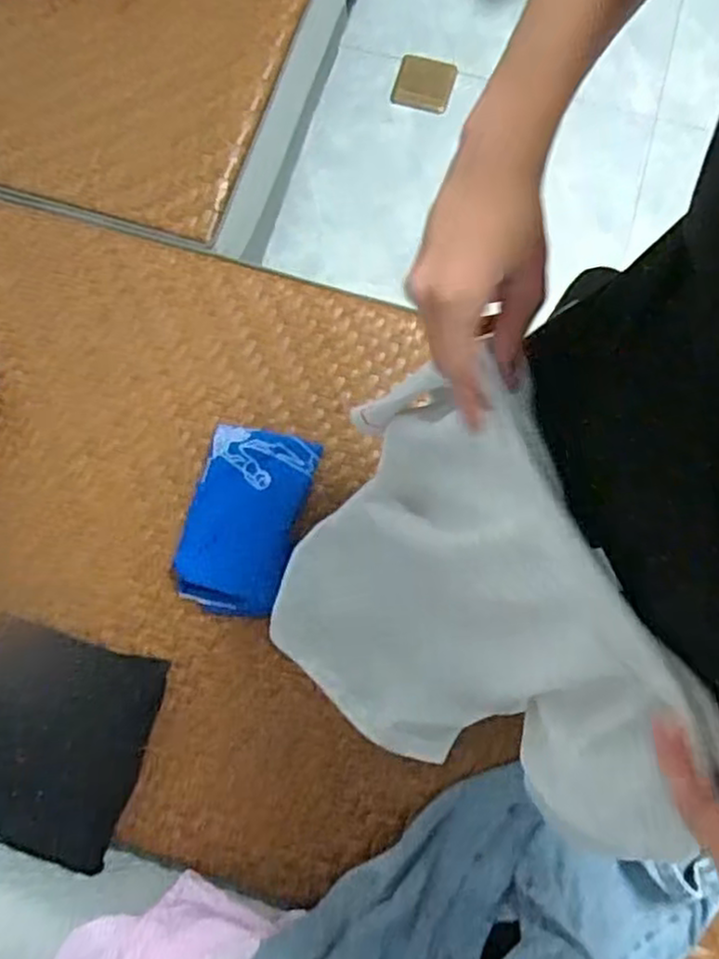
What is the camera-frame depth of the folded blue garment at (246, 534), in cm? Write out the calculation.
Edge pixels: (272, 431), (211, 613)
Actual span across the view ≈ 22.4 cm
Span in pixels = √((272 - 211)² + (613 - 431)²) = 192 px
Focal length ≈ 720 px
Depth = focal length · actual span / span in pixels = 720 · 22.4 / 192 = 84.0 cm
